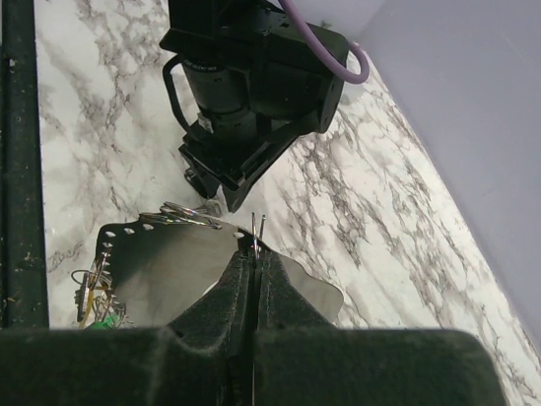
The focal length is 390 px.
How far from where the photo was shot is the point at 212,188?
0.453 meters

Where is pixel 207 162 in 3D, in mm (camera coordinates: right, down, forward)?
(-61, -40, 379)

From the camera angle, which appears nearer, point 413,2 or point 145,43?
point 145,43

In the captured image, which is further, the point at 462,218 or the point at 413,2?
the point at 413,2

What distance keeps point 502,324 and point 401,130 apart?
0.418 metres

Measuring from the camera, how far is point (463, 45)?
759 mm

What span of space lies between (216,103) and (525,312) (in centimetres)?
66.5

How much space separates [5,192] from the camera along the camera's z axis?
1.226 ft

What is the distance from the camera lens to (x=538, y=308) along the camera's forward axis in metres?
0.648

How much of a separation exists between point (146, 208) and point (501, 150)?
63.2 centimetres

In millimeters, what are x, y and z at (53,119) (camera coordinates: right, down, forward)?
(-243, -93, 435)

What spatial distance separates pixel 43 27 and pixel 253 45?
0.383m

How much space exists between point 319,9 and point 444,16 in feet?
0.887

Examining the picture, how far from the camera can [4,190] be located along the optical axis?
0.374m

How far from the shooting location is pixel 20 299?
331 mm

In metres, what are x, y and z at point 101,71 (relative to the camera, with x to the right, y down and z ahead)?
(-0.220, -0.172, 0.508)

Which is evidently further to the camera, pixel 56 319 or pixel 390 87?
pixel 390 87

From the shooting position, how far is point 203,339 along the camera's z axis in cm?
6.8

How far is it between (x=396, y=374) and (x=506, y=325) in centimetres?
73.9

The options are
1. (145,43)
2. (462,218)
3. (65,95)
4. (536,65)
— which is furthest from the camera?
(462,218)

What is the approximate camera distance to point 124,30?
57.2 centimetres

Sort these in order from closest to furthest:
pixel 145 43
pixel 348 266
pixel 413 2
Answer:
pixel 348 266
pixel 145 43
pixel 413 2

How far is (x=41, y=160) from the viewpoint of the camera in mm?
405
